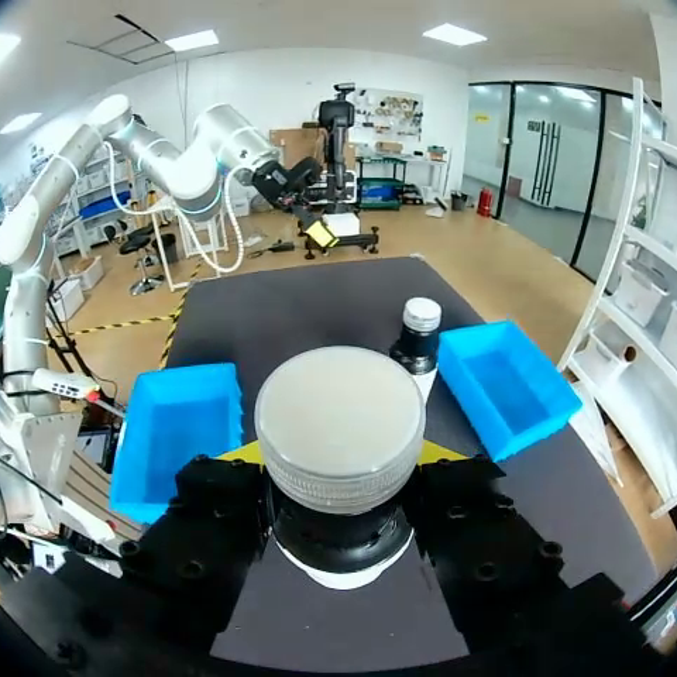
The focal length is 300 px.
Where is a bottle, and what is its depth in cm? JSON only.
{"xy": [416, 346], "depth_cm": 32.9}
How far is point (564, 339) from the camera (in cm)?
183.0
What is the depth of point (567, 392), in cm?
38.5
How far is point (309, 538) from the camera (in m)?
0.078
